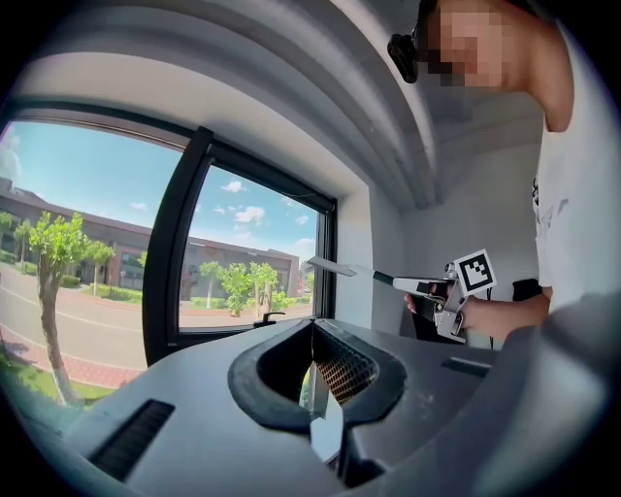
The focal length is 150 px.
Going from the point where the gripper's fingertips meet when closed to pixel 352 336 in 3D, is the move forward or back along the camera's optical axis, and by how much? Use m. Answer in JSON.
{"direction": "back", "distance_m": 0.032}

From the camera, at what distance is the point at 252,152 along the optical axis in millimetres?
656

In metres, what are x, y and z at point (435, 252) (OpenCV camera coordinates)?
(1.304, 0.047, 1.305)

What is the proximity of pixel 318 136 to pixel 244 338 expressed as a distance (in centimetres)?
79.3

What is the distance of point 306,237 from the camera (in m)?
0.999

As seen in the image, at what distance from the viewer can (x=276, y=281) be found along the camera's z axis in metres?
0.808

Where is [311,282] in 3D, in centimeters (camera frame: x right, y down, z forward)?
(-0.7, 24.1, 100.9)

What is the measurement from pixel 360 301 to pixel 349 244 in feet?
1.194

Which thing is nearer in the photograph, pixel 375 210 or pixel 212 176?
pixel 212 176

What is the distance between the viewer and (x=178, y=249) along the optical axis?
0.418 m

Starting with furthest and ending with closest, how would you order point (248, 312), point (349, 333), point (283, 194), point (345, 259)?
point (345, 259) > point (283, 194) > point (248, 312) > point (349, 333)

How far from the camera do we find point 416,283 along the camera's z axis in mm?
244

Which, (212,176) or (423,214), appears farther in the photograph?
(423,214)

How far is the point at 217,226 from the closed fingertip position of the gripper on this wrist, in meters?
0.683

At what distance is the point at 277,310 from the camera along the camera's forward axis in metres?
0.788

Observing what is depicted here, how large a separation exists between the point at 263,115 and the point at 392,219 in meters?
1.296

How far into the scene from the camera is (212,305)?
551 mm

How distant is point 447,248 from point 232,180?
6.321 feet

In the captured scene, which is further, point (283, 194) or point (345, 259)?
point (345, 259)

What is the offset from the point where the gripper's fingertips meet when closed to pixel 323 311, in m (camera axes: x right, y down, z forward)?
(0.062, 0.359, 0.811)

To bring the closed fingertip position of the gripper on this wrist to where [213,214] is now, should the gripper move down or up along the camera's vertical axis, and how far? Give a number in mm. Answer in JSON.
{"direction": "up", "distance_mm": 212}

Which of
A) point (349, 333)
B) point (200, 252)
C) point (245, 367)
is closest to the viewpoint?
point (245, 367)

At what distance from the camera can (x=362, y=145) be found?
82.6 cm

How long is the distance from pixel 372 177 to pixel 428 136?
529 millimetres

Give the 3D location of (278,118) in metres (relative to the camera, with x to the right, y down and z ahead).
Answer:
(-0.138, -0.525, 0.472)

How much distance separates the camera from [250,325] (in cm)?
64.9

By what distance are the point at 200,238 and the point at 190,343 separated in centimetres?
42.8
